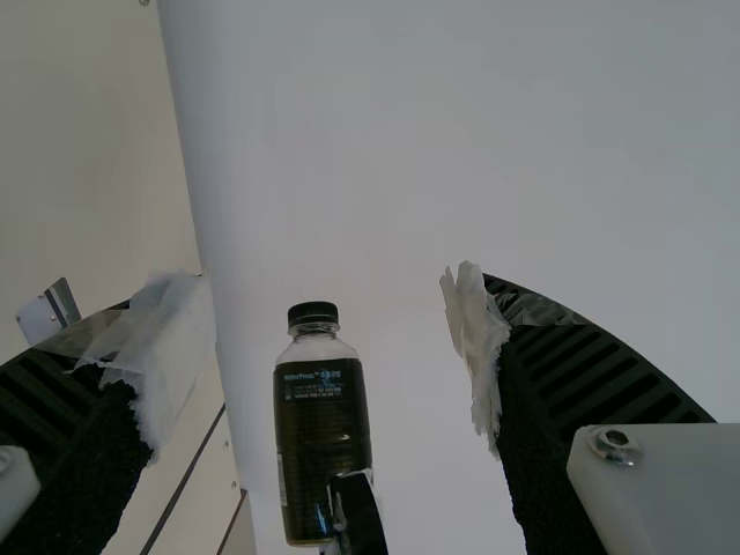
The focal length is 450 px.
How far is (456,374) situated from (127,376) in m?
0.624

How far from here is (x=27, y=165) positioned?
1.075 feet

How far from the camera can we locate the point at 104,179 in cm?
40.7

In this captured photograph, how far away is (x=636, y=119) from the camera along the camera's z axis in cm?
45.3

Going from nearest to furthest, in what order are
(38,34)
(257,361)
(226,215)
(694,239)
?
(38,34), (694,239), (226,215), (257,361)

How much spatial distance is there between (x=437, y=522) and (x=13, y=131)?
0.899 meters

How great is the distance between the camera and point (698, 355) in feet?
1.891

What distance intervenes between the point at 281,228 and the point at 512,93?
0.336 m

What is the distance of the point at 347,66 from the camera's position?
485mm

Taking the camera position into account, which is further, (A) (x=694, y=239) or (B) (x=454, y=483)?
(B) (x=454, y=483)

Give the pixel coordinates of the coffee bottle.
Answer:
[322,438]

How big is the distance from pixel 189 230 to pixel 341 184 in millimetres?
201

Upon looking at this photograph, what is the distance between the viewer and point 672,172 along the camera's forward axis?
0.473 metres

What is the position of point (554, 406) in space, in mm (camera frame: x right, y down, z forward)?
(32, 24, 79)

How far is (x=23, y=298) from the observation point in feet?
1.131

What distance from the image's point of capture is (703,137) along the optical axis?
45.1 cm

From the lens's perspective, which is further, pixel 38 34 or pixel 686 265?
pixel 686 265

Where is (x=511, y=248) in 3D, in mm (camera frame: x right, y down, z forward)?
(173, -27, 551)
